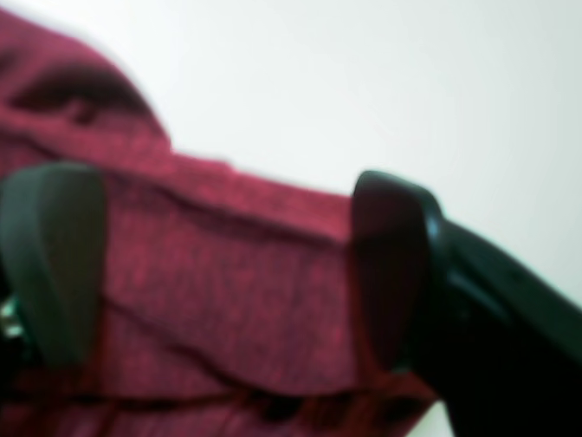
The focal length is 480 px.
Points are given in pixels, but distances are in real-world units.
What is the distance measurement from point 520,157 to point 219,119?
138 millimetres

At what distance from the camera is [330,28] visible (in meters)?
0.178

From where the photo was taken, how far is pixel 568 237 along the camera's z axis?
231 millimetres

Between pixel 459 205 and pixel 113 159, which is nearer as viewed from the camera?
pixel 113 159

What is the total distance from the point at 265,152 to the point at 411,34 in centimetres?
8.2

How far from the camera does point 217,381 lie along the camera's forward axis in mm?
131

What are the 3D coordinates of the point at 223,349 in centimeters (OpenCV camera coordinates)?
(-1.9, 3.6, 12.9)

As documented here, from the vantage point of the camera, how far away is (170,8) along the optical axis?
15.0 cm

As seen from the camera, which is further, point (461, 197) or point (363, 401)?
point (461, 197)

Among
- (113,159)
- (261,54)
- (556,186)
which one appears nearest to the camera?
(113,159)

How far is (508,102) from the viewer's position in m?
0.219

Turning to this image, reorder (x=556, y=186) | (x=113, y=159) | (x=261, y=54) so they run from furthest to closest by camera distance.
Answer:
(x=556, y=186) → (x=261, y=54) → (x=113, y=159)

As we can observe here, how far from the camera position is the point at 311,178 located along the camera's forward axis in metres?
0.169

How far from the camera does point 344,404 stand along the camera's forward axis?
146 millimetres

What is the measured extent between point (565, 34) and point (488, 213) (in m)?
0.098

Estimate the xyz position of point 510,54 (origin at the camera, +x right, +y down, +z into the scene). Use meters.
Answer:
(0.093, -0.070, 0.222)

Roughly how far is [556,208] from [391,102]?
9.6cm

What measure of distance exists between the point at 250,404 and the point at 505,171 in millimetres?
148

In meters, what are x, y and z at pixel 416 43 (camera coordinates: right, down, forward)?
(0.048, -0.068, 0.197)

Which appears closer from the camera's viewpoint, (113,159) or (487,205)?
(113,159)

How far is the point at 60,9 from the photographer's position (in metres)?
0.131

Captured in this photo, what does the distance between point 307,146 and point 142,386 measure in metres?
0.096

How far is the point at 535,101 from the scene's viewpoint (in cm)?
22.7
